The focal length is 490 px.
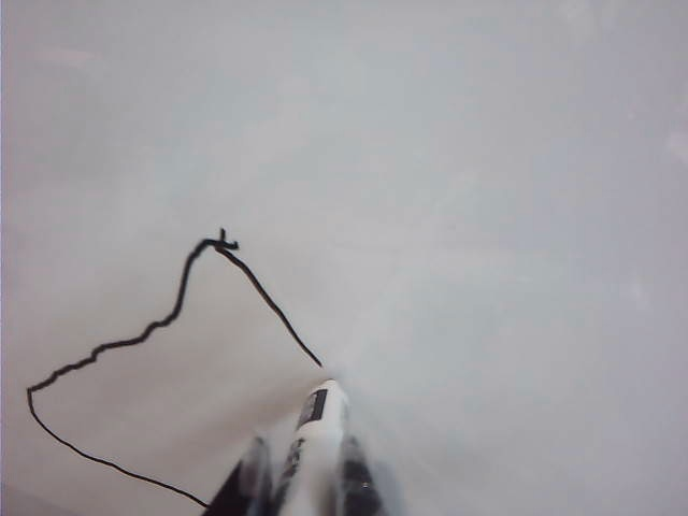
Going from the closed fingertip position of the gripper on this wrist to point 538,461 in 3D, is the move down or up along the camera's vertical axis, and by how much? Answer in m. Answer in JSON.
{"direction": "down", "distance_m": 0.037}

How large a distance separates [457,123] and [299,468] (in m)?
0.10

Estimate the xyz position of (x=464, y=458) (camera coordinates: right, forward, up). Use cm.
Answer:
(4.4, 18.7, -7.7)

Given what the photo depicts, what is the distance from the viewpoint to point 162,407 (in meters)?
0.23

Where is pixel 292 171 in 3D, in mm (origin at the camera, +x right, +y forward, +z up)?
(-19, 163, 28)

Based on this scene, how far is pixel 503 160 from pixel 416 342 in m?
0.07

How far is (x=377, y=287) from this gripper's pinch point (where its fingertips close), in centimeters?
8.1

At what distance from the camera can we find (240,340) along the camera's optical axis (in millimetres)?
198

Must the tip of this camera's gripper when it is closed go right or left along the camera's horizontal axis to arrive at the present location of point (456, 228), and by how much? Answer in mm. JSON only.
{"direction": "right", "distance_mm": 42}

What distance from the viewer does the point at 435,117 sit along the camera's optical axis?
0.472 ft

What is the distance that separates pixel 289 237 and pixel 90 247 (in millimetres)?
91

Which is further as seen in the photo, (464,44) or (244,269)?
(244,269)

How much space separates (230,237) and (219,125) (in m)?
0.04

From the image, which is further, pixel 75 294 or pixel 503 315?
pixel 75 294

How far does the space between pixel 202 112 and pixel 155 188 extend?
0.04m

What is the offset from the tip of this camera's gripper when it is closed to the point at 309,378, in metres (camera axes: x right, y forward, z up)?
(-0.007, 0.099, -0.012)

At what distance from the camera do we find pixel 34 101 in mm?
184

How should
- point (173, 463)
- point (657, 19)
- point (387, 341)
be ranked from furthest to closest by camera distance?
1. point (173, 463)
2. point (387, 341)
3. point (657, 19)

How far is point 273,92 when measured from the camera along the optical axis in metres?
0.16

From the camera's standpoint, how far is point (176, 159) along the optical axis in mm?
175

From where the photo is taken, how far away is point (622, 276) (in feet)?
0.47

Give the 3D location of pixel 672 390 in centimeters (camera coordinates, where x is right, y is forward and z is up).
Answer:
(10.0, 15.3, -4.2)

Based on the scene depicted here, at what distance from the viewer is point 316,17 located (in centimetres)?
14.4

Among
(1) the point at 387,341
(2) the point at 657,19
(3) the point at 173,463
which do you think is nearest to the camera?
(2) the point at 657,19

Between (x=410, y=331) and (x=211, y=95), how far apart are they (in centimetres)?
10.5

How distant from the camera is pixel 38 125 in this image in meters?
0.19
